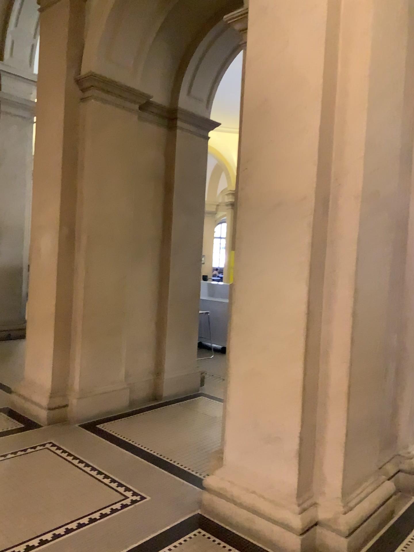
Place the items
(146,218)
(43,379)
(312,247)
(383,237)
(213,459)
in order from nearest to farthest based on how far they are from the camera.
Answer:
(312,247) → (383,237) → (213,459) → (43,379) → (146,218)

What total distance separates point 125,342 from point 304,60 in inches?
126

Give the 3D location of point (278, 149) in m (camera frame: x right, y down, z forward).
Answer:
(0.42, -0.70, 2.68)

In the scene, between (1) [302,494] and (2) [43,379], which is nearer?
(1) [302,494]

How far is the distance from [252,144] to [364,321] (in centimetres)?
125

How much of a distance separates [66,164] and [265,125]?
232 cm

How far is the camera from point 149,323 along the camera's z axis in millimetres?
4953

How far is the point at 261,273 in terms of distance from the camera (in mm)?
2758

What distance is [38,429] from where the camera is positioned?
13.4 feet

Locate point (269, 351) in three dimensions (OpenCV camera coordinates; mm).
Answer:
(370, 475, 2691)

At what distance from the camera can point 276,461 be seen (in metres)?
2.64

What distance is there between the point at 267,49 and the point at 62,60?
2.48 meters

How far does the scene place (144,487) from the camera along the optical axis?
10.3 ft

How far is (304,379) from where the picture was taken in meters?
2.63

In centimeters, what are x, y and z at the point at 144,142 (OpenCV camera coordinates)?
(-65, -135, 486)

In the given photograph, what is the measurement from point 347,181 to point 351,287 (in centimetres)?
59

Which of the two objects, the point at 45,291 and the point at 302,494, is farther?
the point at 45,291

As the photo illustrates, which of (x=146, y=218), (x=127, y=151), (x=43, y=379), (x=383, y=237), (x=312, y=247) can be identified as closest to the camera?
(x=312, y=247)

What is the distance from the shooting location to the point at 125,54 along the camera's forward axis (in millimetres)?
4398

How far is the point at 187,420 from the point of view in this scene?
4.43 meters

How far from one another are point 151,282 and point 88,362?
109cm

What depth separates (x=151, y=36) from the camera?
4.55 m

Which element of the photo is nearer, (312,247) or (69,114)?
(312,247)
